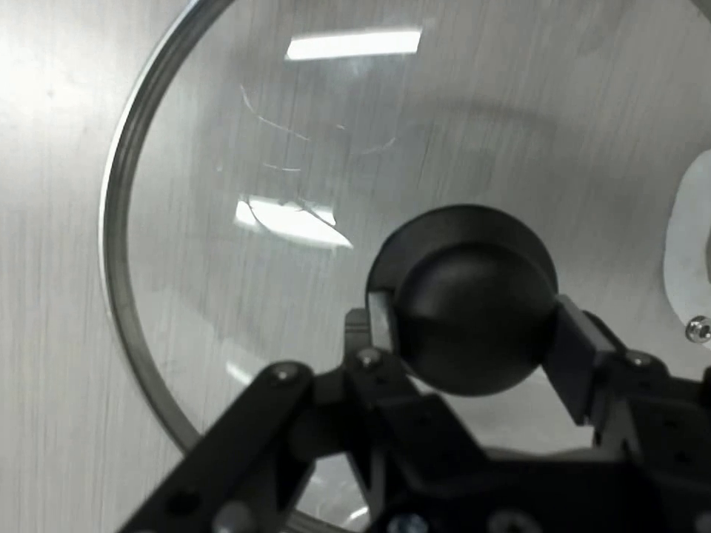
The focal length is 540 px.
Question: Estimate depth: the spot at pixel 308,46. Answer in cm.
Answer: Roughly 25.4 cm

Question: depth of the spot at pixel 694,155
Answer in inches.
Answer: Roughly 11.5 in

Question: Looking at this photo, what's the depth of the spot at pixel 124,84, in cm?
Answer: Roughly 25.2 cm

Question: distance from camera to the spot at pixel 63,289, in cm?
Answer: Roughly 28.1 cm

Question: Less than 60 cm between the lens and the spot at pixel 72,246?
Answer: Yes

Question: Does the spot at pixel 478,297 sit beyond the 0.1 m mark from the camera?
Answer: Yes

